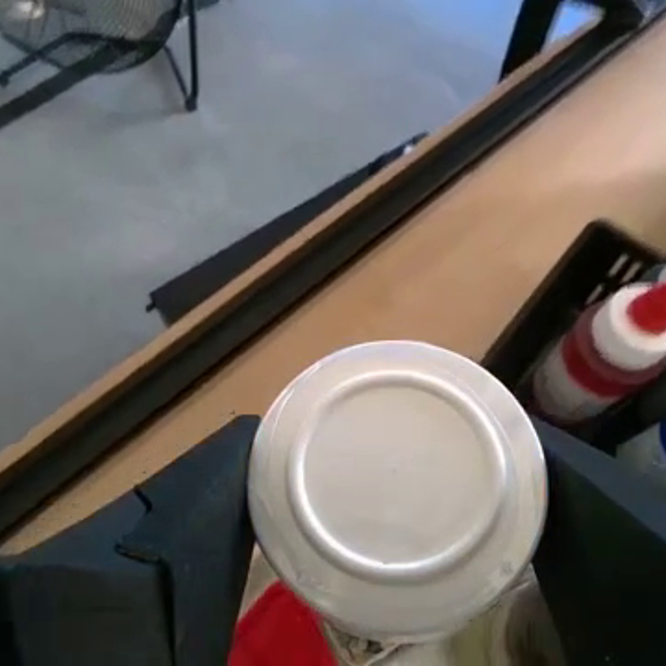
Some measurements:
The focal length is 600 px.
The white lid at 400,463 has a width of 0.043 m.
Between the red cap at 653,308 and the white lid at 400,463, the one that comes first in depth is the white lid.
